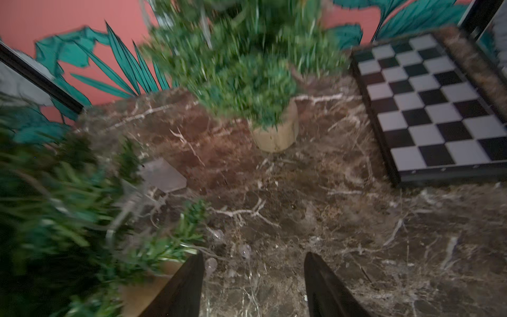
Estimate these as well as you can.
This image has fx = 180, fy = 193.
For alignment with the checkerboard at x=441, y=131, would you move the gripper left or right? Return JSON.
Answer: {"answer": "right"}
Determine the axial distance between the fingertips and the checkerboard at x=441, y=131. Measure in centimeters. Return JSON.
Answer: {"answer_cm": 18.1}
